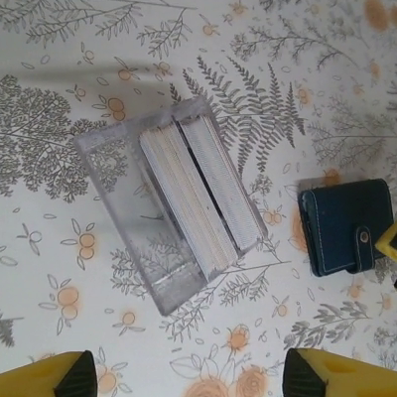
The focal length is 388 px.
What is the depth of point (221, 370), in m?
0.286
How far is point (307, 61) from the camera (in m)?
0.363
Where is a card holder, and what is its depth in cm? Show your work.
Location: (344, 225)
Edges: (341, 183), (356, 272)
Size in pixels = √((356 − 341)² + (272 − 183)²) = 90 px
Physical size ≈ 8.0 cm
Distance = focal length × physical size / size in pixels = 388 × 8.0 / 90 = 34.5 cm
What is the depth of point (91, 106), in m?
0.260
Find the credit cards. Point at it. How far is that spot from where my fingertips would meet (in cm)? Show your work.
Where the fingertips would meet: pixel (191, 366), depth ≈ 9.4 cm
Credit cards: pixel (195, 189), depth ≈ 21.3 cm
Forward = object depth − fingertip depth = 21.3 − 9.4 = 11.9 cm
Right of the fingertips ≈ 0.5 cm
Down from the fingertips ≈ -5.3 cm
Distance = √(forward² + right² + down²) = √(11.9² + 0.5² + (-5.3)²) = 13.0 cm
